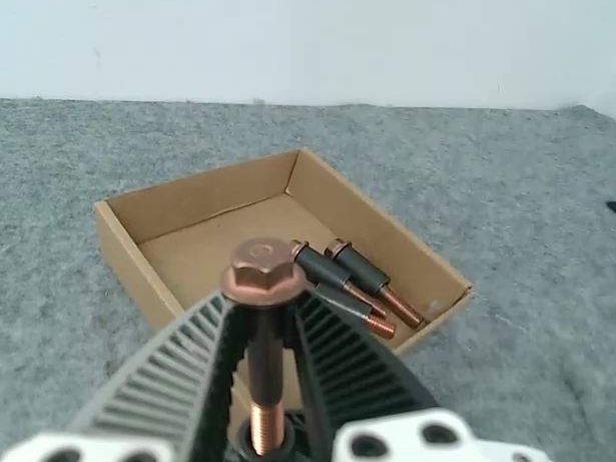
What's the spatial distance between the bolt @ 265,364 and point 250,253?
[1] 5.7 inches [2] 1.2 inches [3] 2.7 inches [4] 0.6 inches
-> 2
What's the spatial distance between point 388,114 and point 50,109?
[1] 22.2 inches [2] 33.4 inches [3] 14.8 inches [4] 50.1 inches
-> 3
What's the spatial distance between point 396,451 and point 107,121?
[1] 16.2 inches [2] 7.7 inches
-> 1
